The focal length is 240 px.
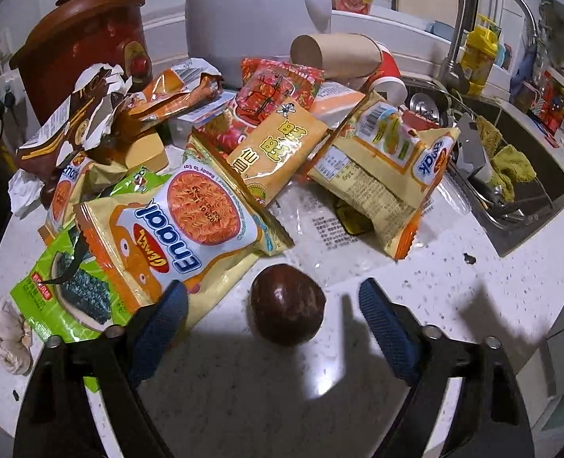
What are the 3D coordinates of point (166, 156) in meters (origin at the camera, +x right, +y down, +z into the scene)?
(-0.105, -0.065, 0.197)

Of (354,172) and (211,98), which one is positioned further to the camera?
(211,98)

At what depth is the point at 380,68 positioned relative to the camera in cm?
24.2

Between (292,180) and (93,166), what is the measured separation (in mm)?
152

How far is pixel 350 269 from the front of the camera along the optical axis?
0.477ft

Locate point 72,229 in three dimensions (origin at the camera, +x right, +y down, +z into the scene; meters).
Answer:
(-0.122, 0.002, 0.103)

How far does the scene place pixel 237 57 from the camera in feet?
0.743

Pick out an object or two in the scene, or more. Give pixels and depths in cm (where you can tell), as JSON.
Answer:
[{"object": "brown clay pot", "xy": [83, 42]}, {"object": "cardboard tube", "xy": [336, 53], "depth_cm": 19.3}, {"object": "white rice cooker", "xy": [257, 10]}, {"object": "white counter", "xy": [450, 298], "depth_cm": 13.1}]

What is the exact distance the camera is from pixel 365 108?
150mm

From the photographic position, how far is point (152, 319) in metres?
0.076

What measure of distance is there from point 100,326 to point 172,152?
0.172 metres

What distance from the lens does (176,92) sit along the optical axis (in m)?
0.191

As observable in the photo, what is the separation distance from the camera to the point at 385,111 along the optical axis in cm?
13.7

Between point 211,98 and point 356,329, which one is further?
point 211,98

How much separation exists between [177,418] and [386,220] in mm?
162

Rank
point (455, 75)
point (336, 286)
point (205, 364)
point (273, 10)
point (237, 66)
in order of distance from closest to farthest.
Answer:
1. point (205, 364)
2. point (336, 286)
3. point (273, 10)
4. point (237, 66)
5. point (455, 75)

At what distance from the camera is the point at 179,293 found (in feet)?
0.328

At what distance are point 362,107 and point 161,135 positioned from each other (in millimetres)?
193
